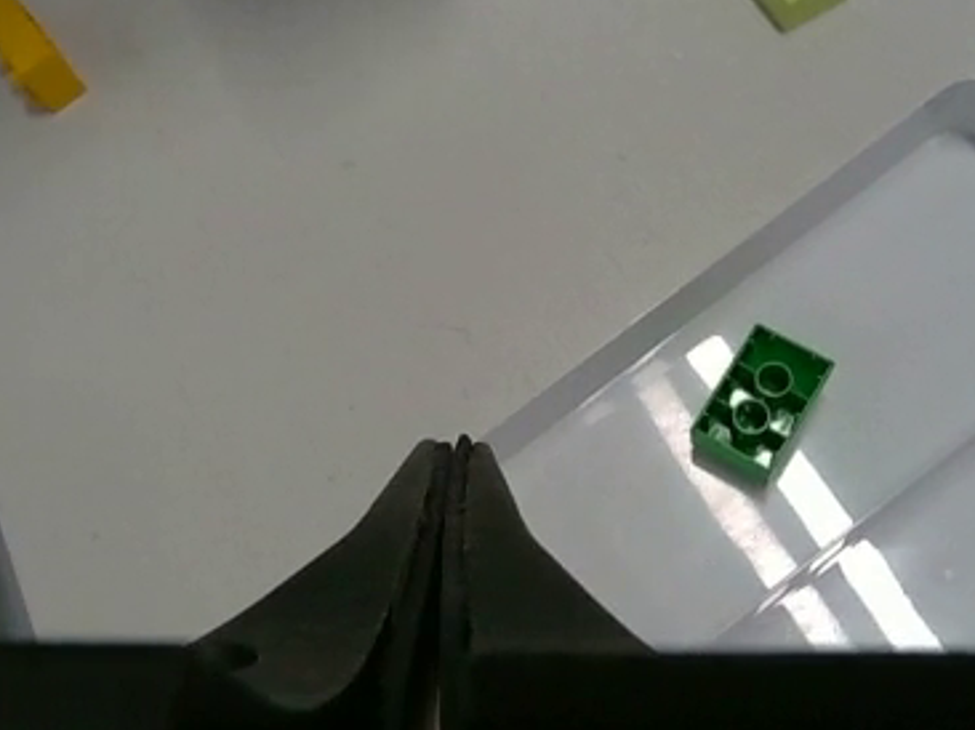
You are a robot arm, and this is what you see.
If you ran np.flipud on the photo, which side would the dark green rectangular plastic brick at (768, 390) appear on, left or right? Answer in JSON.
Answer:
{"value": "right"}
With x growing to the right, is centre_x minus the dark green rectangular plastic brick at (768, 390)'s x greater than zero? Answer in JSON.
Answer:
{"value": "no"}
